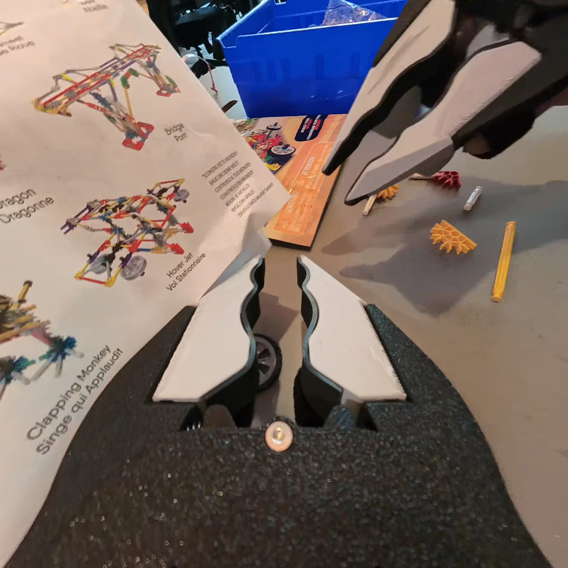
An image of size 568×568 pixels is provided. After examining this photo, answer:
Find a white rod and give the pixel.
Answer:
[369, 205]

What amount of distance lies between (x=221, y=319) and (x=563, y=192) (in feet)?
1.114

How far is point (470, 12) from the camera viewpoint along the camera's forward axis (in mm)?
126

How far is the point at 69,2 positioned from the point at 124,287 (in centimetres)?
11.2

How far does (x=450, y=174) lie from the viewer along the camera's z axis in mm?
256

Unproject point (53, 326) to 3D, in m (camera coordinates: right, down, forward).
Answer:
(-0.069, 0.013, 0.072)

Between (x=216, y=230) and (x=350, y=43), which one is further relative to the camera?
(x=350, y=43)

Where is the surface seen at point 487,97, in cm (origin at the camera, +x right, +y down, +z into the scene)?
(9.9, -9.1, 11.6)

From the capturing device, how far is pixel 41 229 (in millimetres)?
75

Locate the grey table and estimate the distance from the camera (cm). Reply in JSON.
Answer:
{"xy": [456, 349], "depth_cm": 17.2}

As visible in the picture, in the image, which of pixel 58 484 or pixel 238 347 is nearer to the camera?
pixel 58 484

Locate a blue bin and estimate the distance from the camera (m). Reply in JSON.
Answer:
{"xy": [301, 70], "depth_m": 0.324}

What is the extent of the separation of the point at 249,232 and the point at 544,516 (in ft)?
0.689

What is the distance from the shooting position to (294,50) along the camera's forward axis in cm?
30.7

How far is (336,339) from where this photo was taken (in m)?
0.080

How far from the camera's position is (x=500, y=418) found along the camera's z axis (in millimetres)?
147

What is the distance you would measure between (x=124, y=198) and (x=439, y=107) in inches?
6.34

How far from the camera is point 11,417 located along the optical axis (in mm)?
63

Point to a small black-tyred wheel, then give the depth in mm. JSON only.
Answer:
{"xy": [268, 362], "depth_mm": 182}

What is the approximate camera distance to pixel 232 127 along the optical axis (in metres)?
0.120

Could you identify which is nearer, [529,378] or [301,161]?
[529,378]
